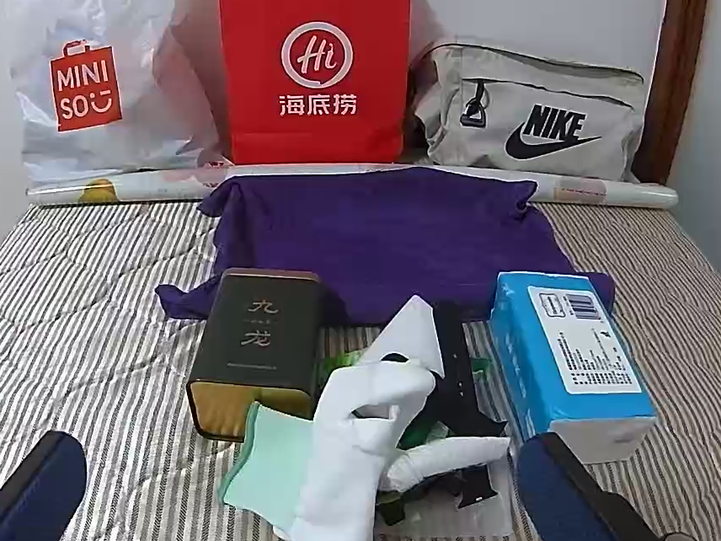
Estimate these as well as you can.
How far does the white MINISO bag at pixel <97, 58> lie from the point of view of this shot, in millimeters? 510 mm
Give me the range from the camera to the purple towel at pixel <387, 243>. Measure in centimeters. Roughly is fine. 53 cm
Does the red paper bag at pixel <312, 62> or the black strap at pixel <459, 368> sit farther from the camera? The red paper bag
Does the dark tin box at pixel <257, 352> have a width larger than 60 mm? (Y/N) Y
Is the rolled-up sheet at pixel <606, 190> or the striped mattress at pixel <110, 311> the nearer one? The striped mattress
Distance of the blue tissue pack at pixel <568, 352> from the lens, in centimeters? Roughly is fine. 33 cm
